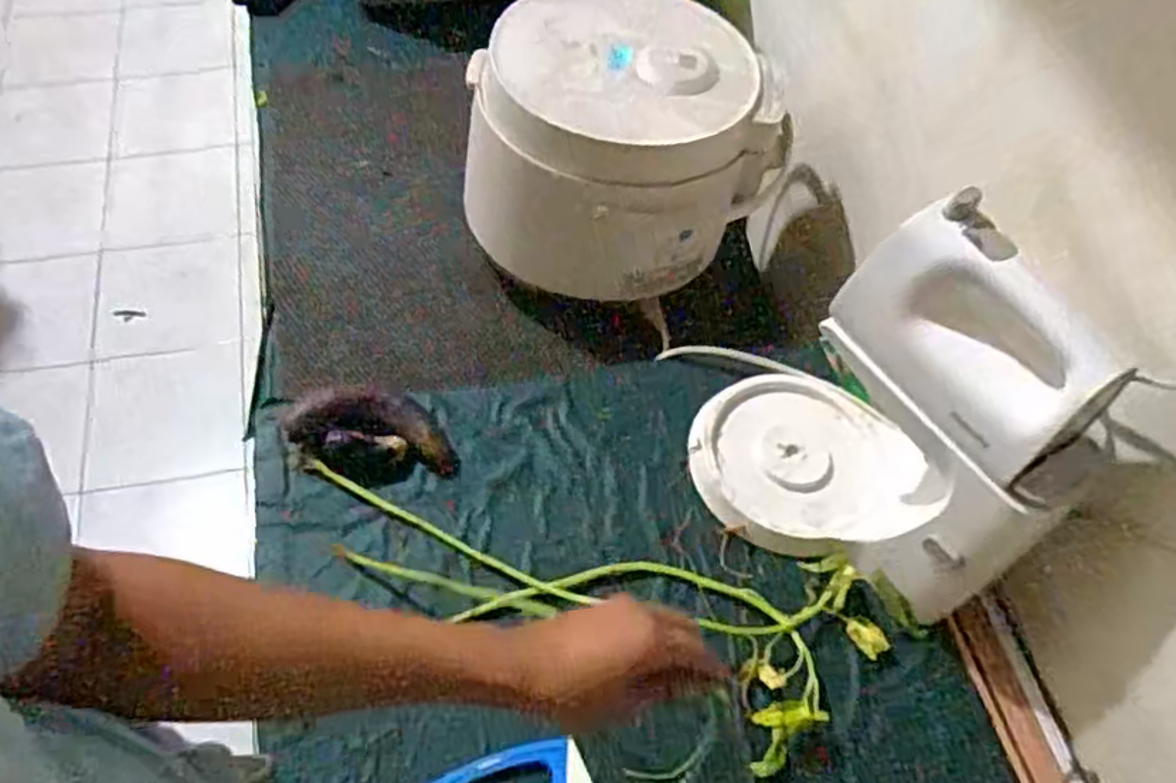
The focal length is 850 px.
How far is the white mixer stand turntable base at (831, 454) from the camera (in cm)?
78.6
